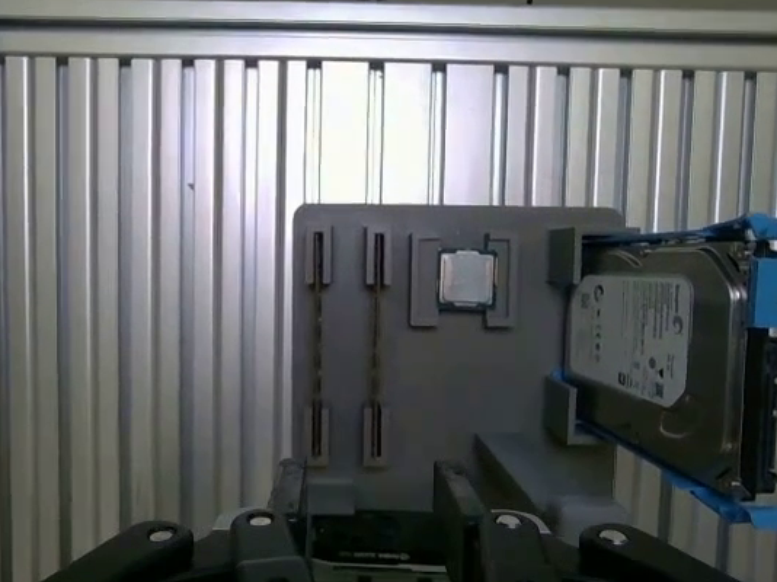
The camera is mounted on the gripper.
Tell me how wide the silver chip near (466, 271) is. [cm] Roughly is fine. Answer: That'd be about 3 cm.
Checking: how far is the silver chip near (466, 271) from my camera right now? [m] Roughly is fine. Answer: 0.35 m or so.
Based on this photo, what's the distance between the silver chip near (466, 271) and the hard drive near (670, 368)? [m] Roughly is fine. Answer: Straight line: 0.13 m.
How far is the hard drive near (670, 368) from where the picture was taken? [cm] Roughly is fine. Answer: The hard drive near (670, 368) sits about 25 cm away.
